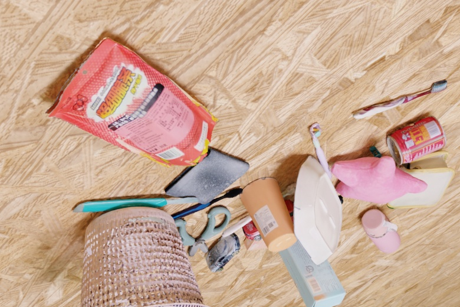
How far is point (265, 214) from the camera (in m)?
0.959
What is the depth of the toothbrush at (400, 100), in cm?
94.5
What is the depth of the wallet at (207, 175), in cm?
91.2
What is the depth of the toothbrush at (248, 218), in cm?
106.4
